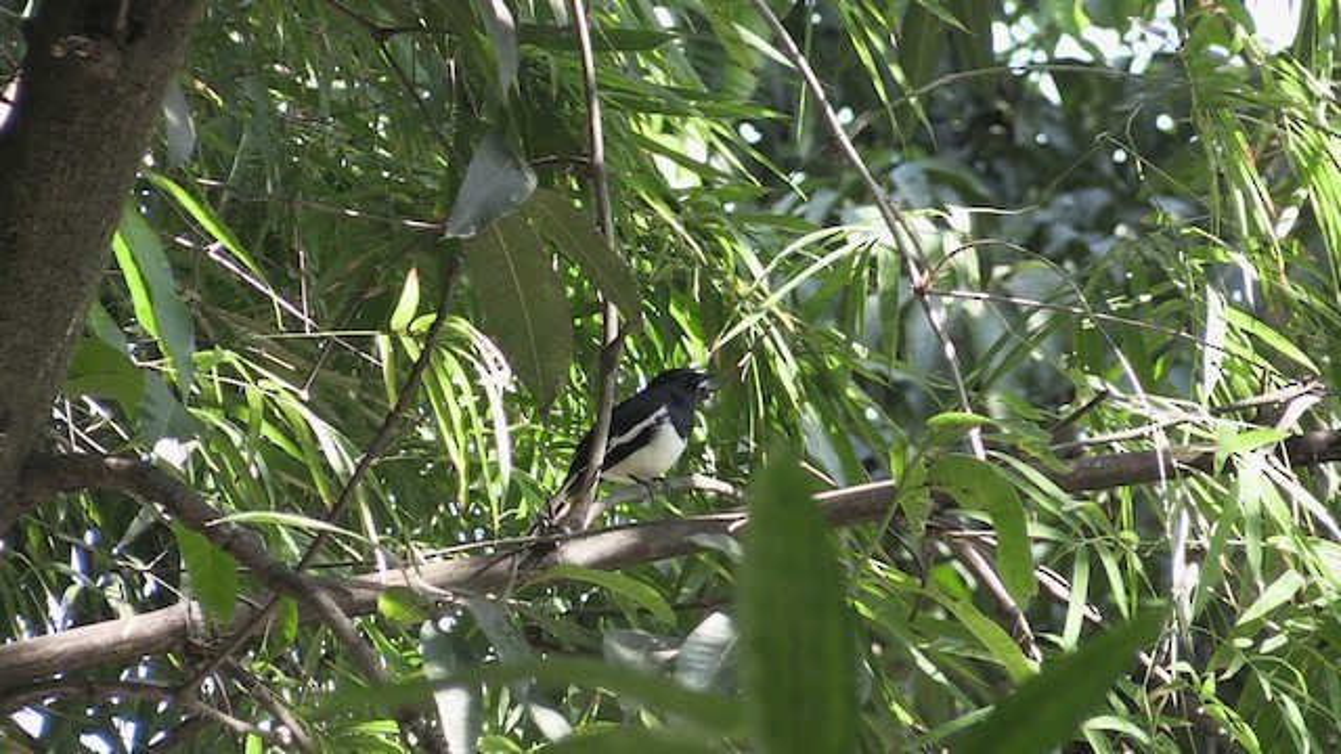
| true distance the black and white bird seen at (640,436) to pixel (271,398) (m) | 0.84 |
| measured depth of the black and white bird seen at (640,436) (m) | 2.39 |
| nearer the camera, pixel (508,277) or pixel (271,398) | pixel (508,277) |
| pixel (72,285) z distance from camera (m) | 1.12 |
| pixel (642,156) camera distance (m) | 1.70 |
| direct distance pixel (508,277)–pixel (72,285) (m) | 0.28 |
